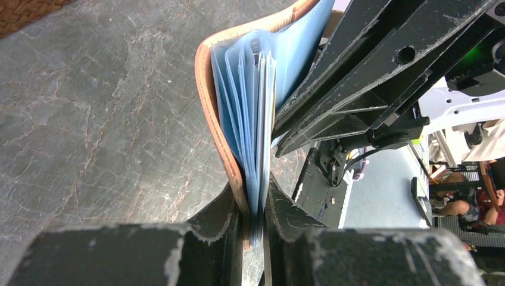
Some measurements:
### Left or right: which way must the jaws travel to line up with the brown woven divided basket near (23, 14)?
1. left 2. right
1

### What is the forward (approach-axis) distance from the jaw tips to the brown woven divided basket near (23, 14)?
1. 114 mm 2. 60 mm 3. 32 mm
1

